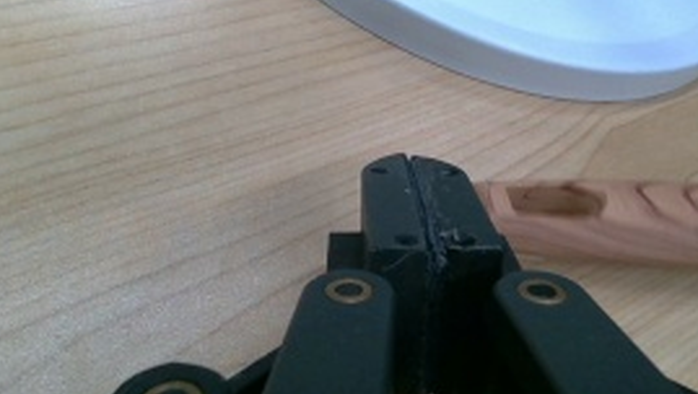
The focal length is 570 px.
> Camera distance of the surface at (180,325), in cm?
Looking through the camera, the surface at (180,325) is about 9.9 cm away.
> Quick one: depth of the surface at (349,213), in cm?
The distance between the lens and the surface at (349,213) is 12.0 cm.
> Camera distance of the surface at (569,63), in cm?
The camera sees the surface at (569,63) at a depth of 14.5 cm.
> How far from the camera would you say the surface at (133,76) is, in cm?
Looking through the camera, the surface at (133,76) is about 12.2 cm away.
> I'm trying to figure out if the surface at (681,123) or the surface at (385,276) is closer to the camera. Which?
Comparing how far the surface at (681,123) and the surface at (385,276) are from the camera, the nearer is the surface at (385,276).
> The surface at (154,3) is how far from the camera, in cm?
The surface at (154,3) sits 13.4 cm from the camera.
